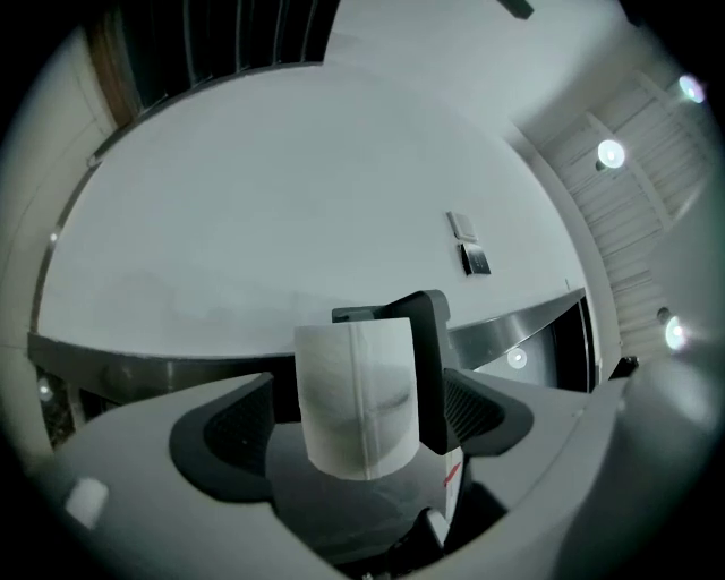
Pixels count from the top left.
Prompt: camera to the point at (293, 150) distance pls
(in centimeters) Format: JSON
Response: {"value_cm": 34}

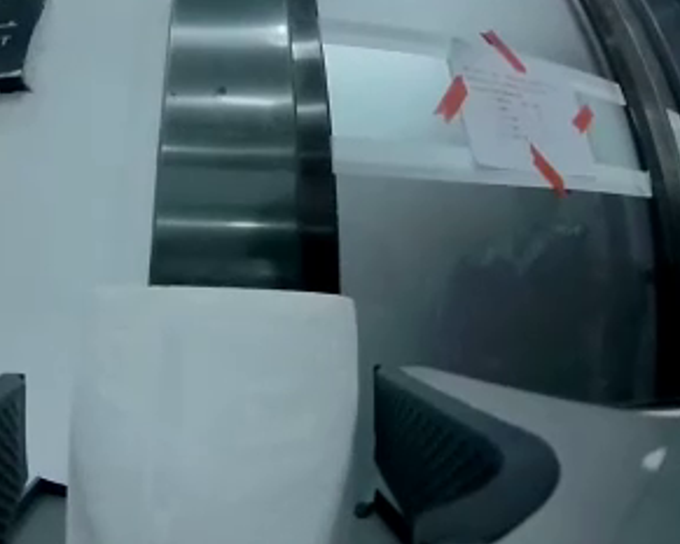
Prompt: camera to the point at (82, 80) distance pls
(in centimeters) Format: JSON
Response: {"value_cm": 17}

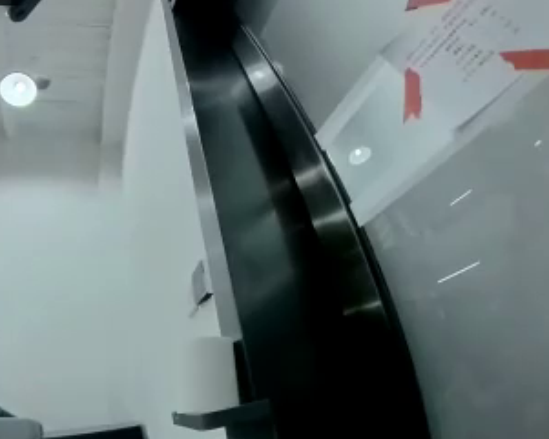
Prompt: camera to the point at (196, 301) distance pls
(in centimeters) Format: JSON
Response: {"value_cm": 65}

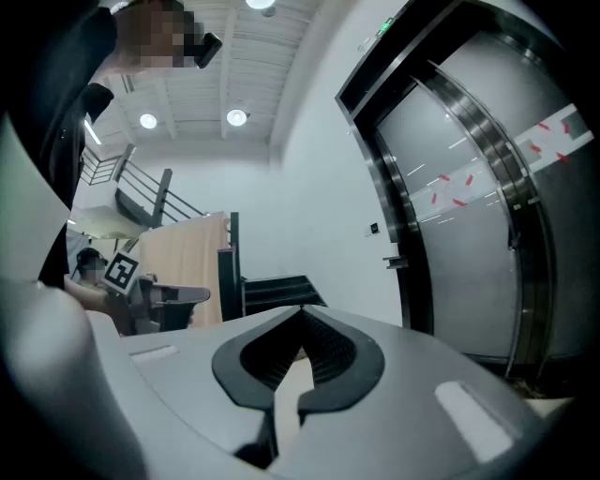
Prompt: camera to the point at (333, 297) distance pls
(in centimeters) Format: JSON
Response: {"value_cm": 192}

